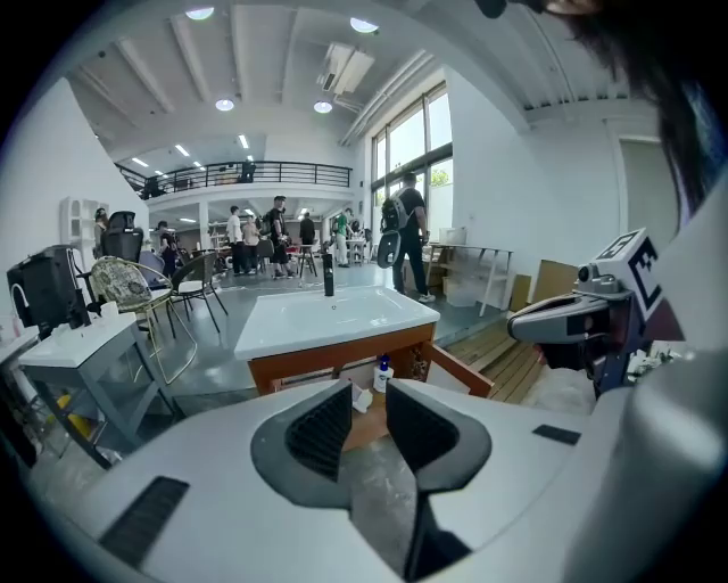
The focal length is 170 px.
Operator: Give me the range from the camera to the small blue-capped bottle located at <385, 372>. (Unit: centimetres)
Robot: 61.9 cm
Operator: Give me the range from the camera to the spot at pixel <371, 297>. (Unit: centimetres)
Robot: 73.0 cm
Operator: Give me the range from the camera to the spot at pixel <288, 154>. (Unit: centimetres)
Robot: 441.8 cm
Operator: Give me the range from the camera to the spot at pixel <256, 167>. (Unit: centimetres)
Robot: 417.0 cm
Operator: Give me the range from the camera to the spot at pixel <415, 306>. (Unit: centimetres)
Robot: 62.4 cm
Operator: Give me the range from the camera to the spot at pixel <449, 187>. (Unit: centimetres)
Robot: 274.0 cm
